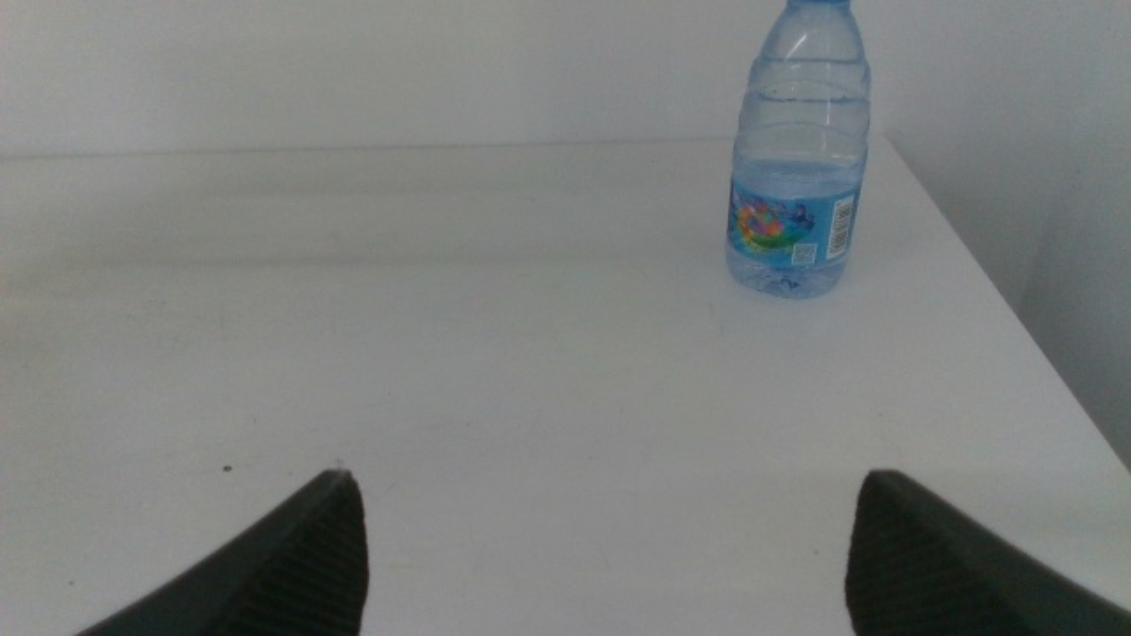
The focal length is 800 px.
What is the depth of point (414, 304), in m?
0.443
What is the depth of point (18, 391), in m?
0.390
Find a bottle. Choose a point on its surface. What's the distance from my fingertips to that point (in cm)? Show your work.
Where the fingertips would meet: pixel (609, 529), depth ≈ 11.9 cm
Bottle: pixel (799, 159), depth ≈ 39.3 cm
Ahead = object depth - fingertip depth = 39.3 - 11.9 = 27.4 cm
Right of the fingertips ≈ 10.8 cm
Down from the fingertips ≈ -10.9 cm
Straight-line distance = √(ahead² + right² + down²) = √(27.4² + 10.8² + (-10.9)²) = 31.4 cm
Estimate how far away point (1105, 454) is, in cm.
33.3
